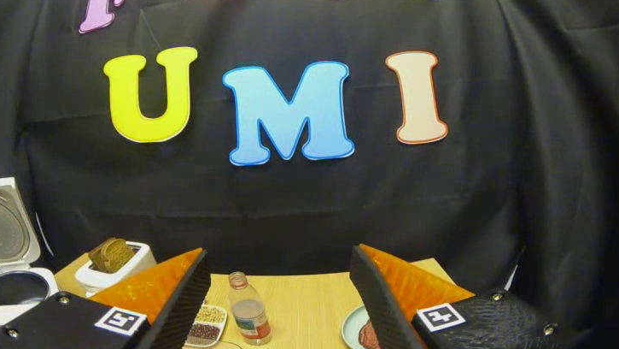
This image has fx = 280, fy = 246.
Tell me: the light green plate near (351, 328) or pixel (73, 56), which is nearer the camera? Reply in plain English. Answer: The light green plate near (351, 328) sits closer.
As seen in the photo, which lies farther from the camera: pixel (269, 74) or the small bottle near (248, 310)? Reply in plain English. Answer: My answer is pixel (269, 74).
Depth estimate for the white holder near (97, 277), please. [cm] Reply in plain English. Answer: 41.6 cm from the camera.
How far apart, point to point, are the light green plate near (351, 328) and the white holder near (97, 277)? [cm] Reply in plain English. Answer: Around 54.0 cm, point to point.
